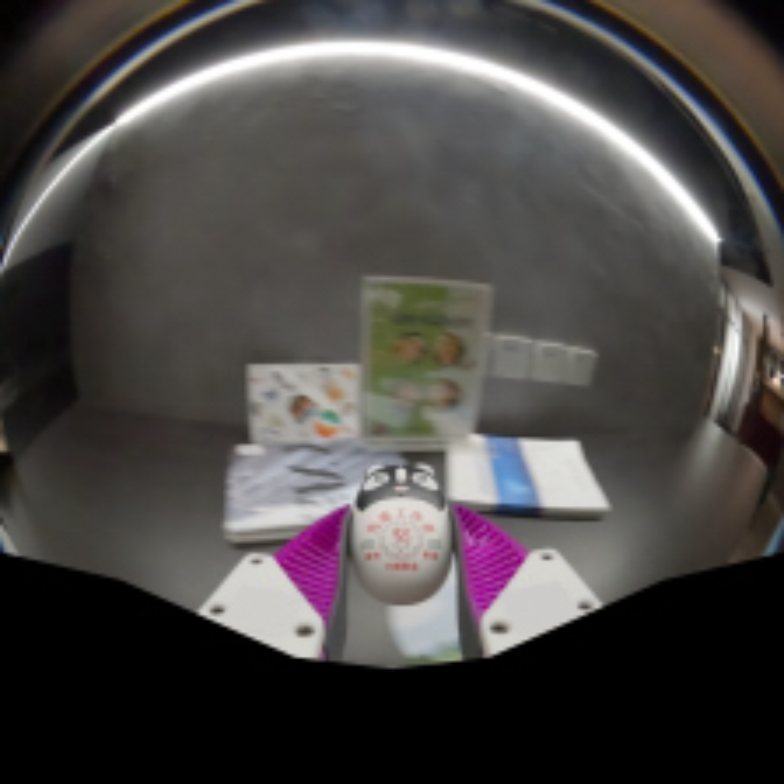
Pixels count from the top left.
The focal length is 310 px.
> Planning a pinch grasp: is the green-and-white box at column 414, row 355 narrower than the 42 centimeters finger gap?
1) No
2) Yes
2
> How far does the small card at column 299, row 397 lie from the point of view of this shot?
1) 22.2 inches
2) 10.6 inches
1
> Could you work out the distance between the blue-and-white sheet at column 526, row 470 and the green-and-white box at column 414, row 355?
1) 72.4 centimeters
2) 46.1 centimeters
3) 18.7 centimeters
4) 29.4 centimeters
4
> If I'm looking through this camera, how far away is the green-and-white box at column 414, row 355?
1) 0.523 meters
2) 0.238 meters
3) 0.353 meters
1
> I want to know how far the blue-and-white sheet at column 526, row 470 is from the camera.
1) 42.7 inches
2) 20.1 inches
2
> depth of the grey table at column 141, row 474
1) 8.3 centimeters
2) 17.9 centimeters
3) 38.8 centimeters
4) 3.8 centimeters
3
